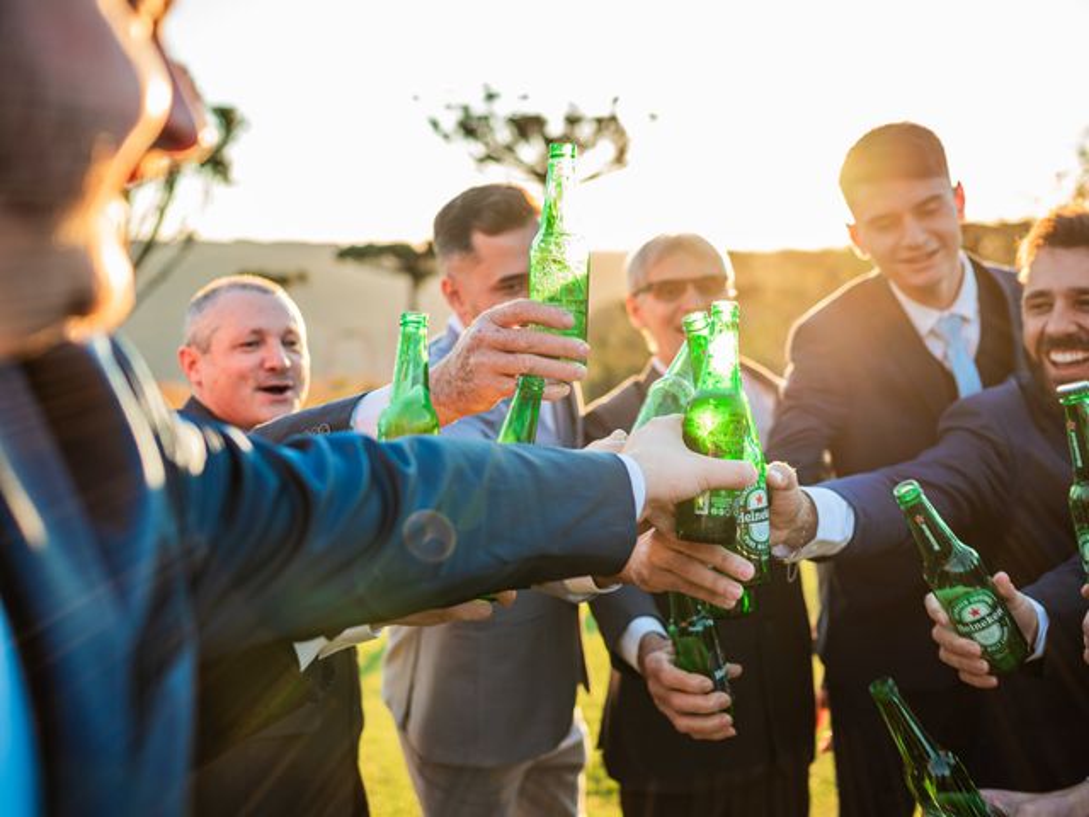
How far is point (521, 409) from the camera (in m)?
2.30
